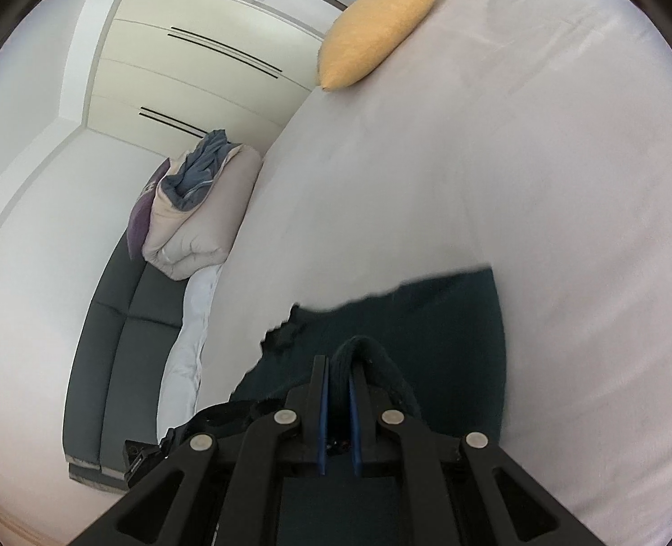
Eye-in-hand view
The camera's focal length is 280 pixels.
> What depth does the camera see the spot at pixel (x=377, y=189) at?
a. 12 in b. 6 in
a. 12 in
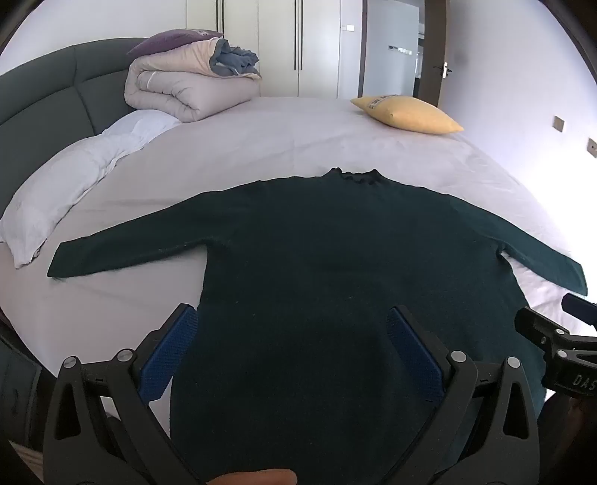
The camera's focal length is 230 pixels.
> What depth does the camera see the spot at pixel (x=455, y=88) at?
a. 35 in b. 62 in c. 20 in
b. 62 in
